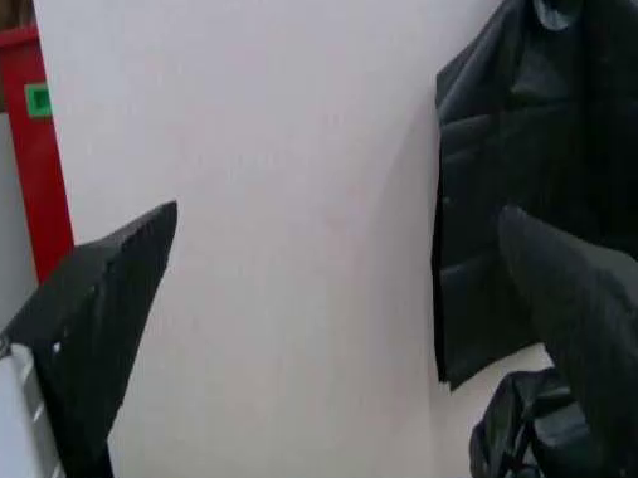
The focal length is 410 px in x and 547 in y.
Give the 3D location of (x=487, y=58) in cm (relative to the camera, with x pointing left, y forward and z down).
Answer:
(-18.1, 43.6, -14.5)

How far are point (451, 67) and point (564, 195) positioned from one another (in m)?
0.184

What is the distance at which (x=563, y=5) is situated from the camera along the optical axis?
435 mm

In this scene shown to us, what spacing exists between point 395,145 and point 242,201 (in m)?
0.195

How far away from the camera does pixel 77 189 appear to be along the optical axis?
500 mm

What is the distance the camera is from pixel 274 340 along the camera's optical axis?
1.781ft

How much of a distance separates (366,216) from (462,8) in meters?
0.210

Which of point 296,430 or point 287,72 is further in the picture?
point 296,430

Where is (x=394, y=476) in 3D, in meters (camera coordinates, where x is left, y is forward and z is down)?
(-0.107, 0.593, 0.253)

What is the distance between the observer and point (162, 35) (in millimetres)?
460

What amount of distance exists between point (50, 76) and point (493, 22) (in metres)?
0.514

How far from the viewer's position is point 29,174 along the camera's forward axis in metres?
0.629

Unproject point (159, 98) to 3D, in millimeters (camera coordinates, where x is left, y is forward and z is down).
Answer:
(192, 475, -126)

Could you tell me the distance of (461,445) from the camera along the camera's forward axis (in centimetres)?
58.7

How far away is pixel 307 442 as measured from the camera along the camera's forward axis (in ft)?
1.891

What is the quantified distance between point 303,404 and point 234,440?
107mm

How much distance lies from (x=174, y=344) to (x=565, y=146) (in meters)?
0.519

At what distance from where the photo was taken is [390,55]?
46.8 cm

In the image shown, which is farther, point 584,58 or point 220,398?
point 220,398

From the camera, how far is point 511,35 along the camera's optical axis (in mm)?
435
